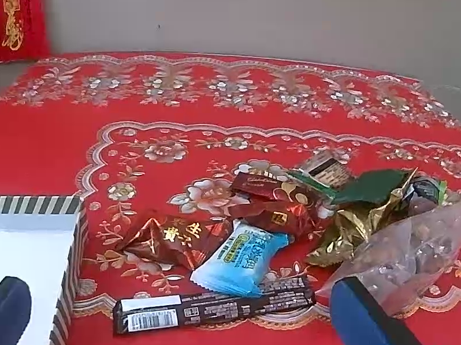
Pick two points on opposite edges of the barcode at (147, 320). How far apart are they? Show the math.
Actual span ≈ 3.2 cm
Edges: (127, 323), (176, 317)
Span in pixels = √((176 - 127)² + (323 - 317)²) = 49 px
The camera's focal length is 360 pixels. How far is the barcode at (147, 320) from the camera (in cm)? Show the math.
Depth = focal length · actual span / span in pixels = 360 · 3.2 / 49 = 23.5 cm
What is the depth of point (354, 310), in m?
0.090
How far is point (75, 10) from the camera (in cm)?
64.2
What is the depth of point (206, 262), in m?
0.245
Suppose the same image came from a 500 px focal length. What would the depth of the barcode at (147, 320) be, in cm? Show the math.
Depth = focal length · actual span / span in pixels = 500 · 3.2 / 49 = 32.7 cm
